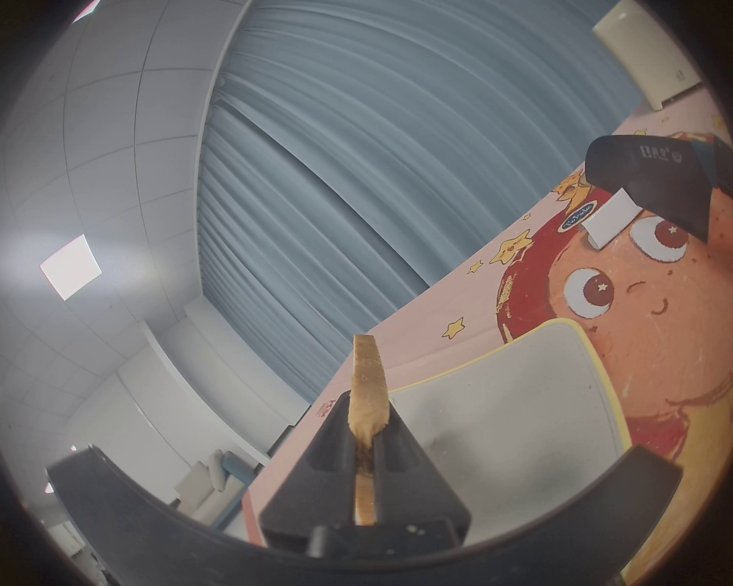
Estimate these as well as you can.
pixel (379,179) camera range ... 837mm
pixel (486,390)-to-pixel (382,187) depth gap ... 740mm
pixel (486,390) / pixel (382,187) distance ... 936mm
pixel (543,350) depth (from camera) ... 108mm
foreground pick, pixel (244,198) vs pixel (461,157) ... pixel (461,157)
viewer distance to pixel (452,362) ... 194mm
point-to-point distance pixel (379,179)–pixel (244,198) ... 1145mm
